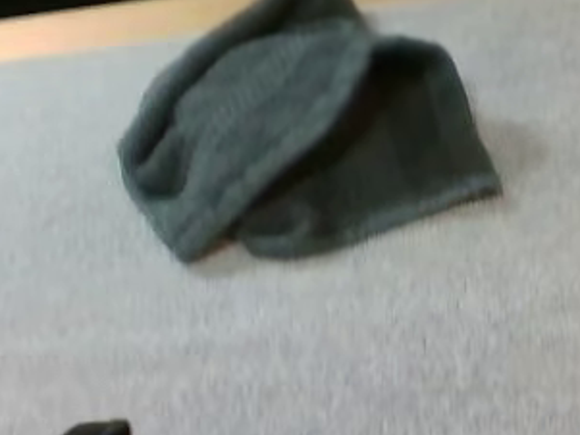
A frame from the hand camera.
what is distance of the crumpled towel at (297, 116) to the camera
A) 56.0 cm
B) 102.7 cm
A)
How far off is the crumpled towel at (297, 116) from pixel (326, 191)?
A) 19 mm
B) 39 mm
B)
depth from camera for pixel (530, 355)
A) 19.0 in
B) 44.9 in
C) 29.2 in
A)
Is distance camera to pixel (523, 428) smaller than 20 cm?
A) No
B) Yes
A)
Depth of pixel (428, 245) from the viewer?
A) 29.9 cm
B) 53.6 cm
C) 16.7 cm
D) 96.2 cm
B)
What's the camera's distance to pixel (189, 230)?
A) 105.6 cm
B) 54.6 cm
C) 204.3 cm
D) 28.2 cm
B)
